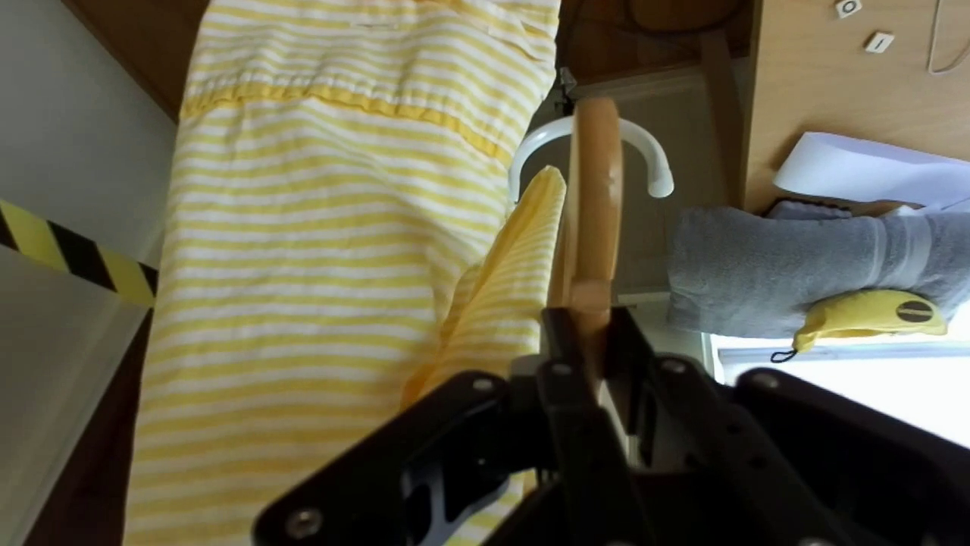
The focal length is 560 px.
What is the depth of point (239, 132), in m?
0.212
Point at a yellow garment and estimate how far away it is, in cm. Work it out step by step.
Pixel: (317, 288)
Edge pixels: (163, 247), (455, 289)
Size in the image = sqrt((455 - 163)^2 + (289 - 247)^2) = 295 px
Actual size: about 10.3 cm
Depth = focal length * actual size / size in the image = 560 * 10.3 / 295 = 19.6 cm
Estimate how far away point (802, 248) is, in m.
0.727
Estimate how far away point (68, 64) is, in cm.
150.6
